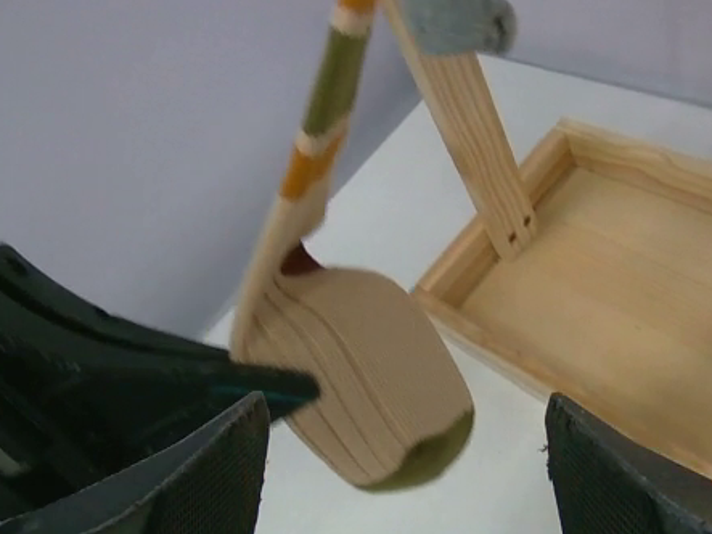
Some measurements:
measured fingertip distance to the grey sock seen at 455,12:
0.24 m
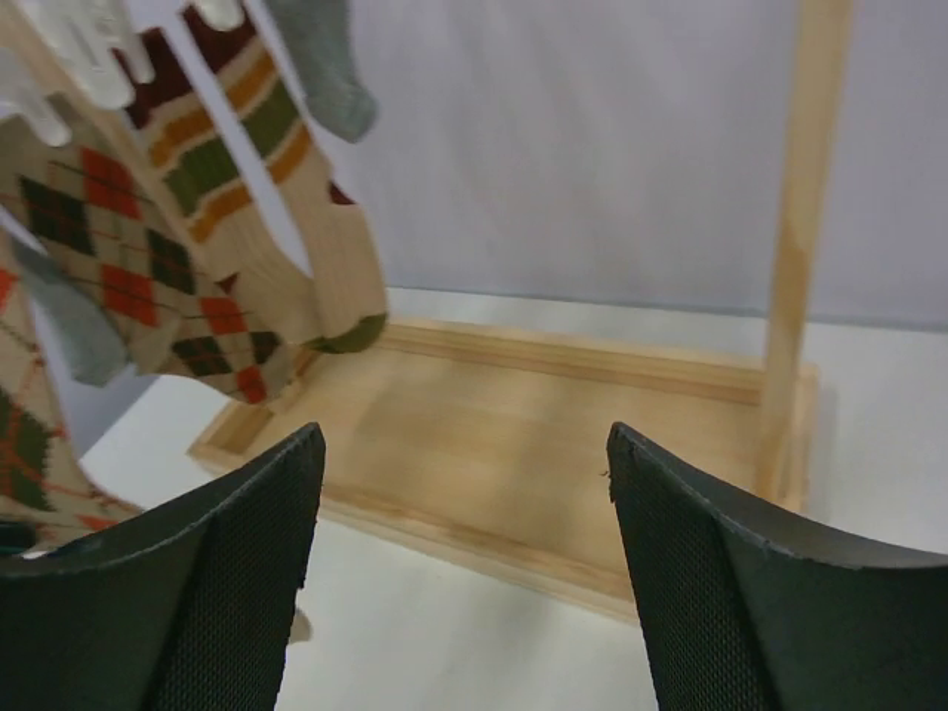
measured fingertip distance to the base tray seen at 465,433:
0.44 m
